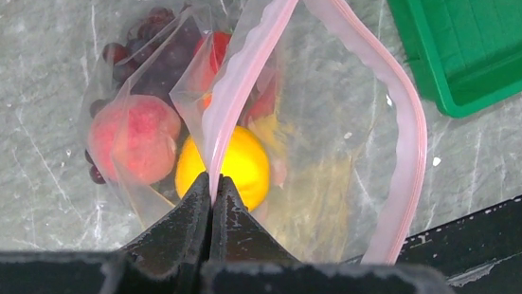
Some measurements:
Input: In the direction the gripper is pointing, how far off is the bag located at [306, 56]? A rough figure will do.
Output: ~247mm
Input: Sideways adjustment for the bag located at [306, 56]? A rough figure will do.
Output: 78mm right
